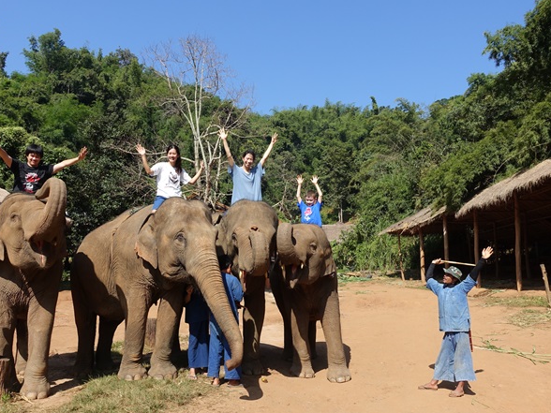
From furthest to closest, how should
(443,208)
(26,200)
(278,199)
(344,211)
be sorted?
(344,211), (278,199), (443,208), (26,200)

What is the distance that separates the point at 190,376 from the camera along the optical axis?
700 centimetres

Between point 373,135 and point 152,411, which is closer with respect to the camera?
point 152,411

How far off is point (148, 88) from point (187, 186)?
29.7 meters

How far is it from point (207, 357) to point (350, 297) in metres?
11.8

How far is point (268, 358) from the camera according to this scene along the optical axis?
8561mm

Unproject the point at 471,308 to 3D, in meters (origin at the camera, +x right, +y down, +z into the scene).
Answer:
(5.47, 2.85, 15.06)

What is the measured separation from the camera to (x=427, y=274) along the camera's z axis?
726 centimetres

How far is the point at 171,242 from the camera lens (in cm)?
673

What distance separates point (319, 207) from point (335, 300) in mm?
1715

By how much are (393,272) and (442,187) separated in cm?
989

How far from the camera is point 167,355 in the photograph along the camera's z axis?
698cm

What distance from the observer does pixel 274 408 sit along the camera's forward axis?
5931 millimetres

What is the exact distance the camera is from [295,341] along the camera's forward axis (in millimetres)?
7319

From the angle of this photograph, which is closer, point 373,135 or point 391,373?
point 391,373

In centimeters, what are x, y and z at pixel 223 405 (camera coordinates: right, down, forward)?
(-58, 224, 597)

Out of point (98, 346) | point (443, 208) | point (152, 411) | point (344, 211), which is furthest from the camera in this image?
point (344, 211)

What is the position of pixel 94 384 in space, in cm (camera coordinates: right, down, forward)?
(-230, 226, 673)

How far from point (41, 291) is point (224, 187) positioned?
94.5 ft

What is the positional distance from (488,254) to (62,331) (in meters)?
10.4

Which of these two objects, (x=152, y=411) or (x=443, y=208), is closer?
(x=152, y=411)

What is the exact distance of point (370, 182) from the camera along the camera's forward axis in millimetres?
41480

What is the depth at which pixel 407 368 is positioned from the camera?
7837 millimetres
